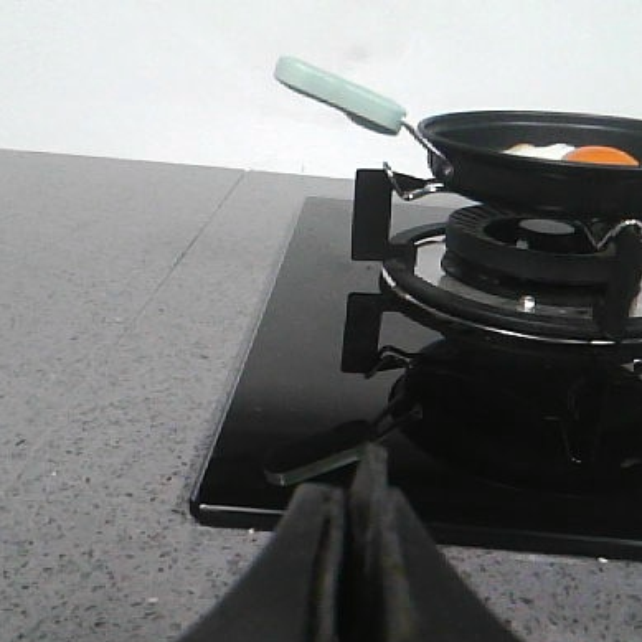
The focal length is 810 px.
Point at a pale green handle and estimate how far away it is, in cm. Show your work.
Position in the image: (299, 75)
Edges: (277, 64), (401, 122)
Size in pixels = √((401 - 277)² + (122 - 64)²) = 137 px
True size ≈ 6.2 cm
Distance = focal length · true size / size in pixels = 810 · 6.2 / 137 = 36.7 cm
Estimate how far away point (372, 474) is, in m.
0.121
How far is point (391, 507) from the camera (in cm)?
10.3
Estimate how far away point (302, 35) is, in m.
0.671
